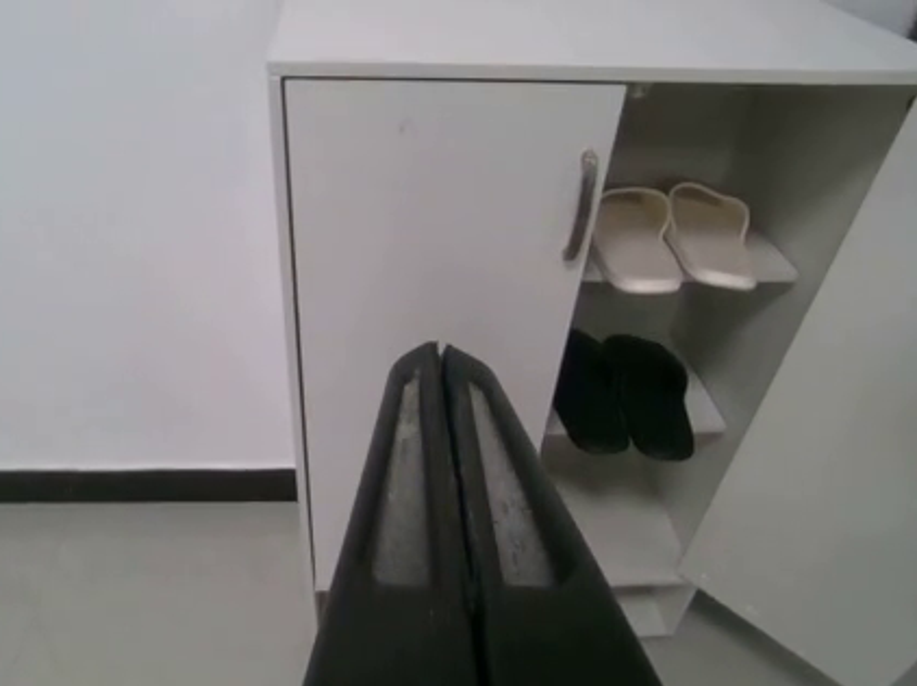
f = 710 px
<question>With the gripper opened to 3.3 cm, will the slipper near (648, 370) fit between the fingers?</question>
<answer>No.</answer>
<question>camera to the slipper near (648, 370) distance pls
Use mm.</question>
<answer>It's about 826 mm away.</answer>
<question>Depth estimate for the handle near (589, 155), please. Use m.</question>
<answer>Looks like 0.499 m.</answer>
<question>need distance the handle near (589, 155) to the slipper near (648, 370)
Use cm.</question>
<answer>Around 39.1 cm.</answer>
